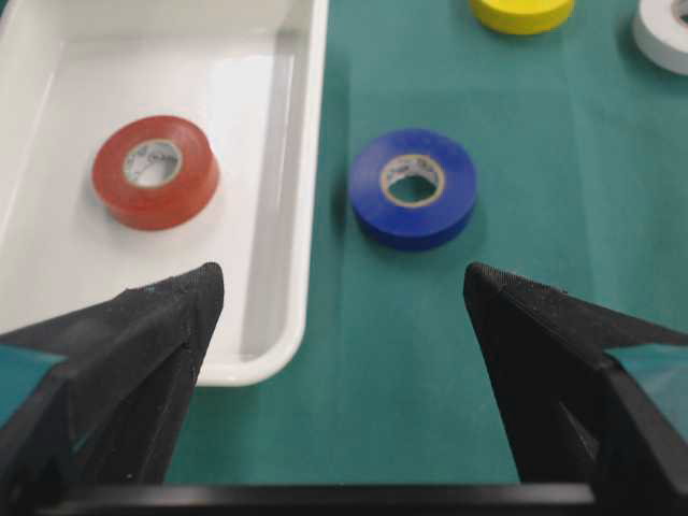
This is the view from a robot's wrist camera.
1. Range to point (586,211)?
15.8 in.
2. I'd like the distance from the camera to point (267,392).
14.4 in.
3. At which pixel can you see a red-orange tape roll, and how far away, in inches?
(156,171), 17.1 in
